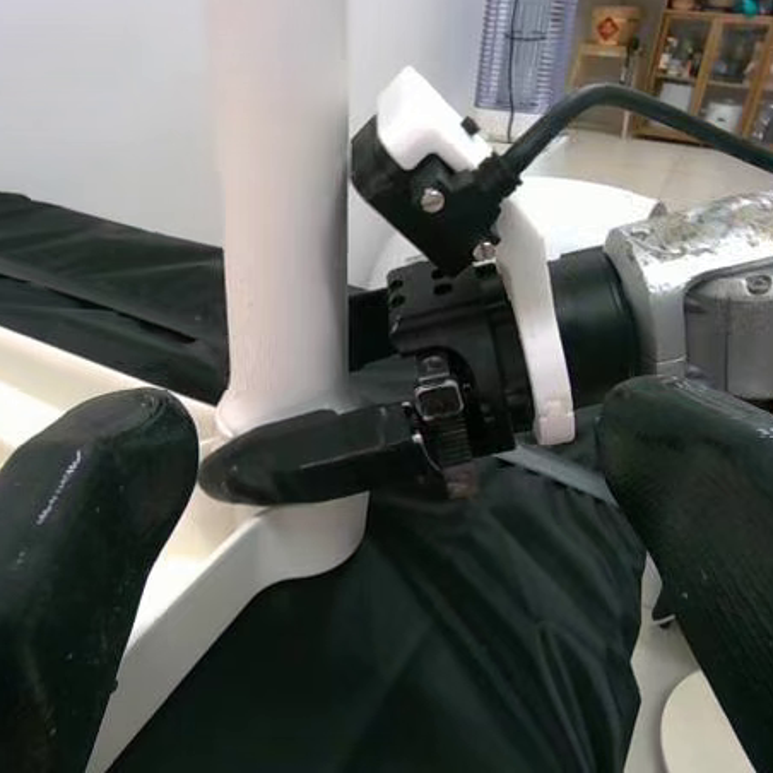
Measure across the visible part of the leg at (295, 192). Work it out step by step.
Real size ~ 3.2 cm
Endpoints: (223, 194), (346, 191)
Apparent size = sqrt((346 - 223)**2 + (194 - 191)**2) = 123 px
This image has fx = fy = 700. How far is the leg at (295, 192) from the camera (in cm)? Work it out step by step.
Depth = focal length * real size / apparent size = 700 * 3.2 / 123 = 18.2 cm
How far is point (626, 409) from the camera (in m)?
0.10
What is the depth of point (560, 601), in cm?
22.6
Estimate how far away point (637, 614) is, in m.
0.23
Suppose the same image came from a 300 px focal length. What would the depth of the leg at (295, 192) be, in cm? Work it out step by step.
Depth = focal length * real size / apparent size = 300 * 3.2 / 123 = 7.8 cm
